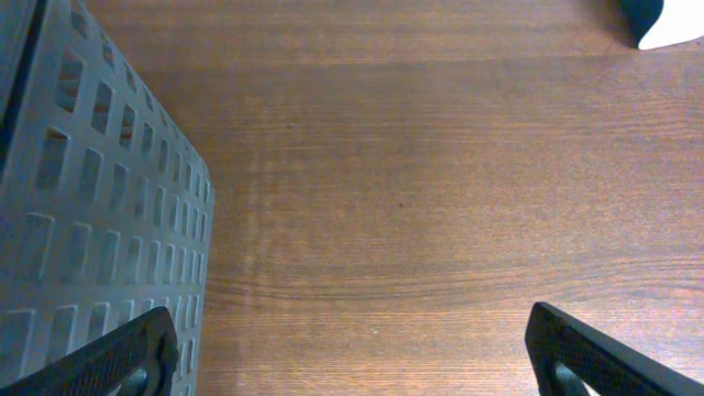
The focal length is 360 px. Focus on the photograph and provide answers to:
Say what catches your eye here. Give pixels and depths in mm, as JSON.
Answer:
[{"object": "scanner", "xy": [666, 25], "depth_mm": 381}, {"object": "grey perforated basket", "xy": [89, 220], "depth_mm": 170}]

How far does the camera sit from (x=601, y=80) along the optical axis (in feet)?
1.34

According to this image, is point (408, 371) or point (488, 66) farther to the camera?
point (488, 66)

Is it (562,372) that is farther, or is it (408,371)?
(408,371)

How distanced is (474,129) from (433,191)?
0.288 ft

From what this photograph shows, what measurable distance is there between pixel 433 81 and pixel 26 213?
0.39 m

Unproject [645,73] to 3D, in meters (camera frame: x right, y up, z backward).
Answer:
(0.337, 0.146, -0.408)

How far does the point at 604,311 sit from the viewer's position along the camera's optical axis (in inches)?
13.70

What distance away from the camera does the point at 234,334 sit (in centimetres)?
35.7

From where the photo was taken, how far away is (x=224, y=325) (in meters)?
0.36

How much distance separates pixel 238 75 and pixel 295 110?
0.09 meters

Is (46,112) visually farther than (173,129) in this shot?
No

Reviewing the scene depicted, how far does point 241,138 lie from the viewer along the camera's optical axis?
1.341 feet

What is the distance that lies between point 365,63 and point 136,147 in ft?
0.95

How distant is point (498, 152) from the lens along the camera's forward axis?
39.2 centimetres

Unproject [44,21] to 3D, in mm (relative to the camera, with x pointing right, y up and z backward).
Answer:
(-120, 69, -137)

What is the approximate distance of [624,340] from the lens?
1.119ft

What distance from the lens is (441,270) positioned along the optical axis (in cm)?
36.4
